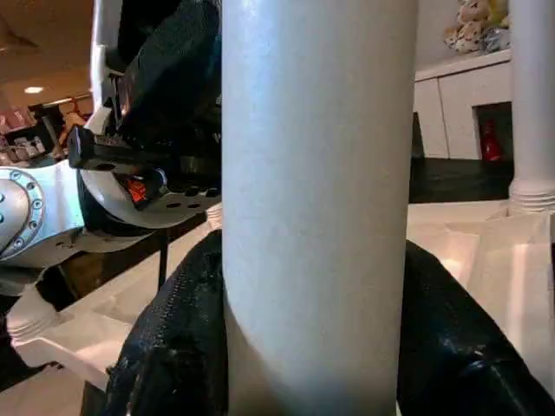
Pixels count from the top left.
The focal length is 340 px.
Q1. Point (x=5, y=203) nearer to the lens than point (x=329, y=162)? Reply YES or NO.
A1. NO

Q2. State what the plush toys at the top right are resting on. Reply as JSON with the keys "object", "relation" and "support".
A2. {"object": "plush toys", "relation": "on", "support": "white cabinet"}

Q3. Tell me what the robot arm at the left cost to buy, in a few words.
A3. Can't tell from the photo.

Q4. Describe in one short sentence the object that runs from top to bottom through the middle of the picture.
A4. It is a thick, smooth, whitish cylindrical post.

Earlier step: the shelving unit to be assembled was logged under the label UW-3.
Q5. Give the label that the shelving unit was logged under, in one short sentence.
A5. The shelving unit was logged under the label UW-3.

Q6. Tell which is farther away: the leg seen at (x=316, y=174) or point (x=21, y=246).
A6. point (x=21, y=246)

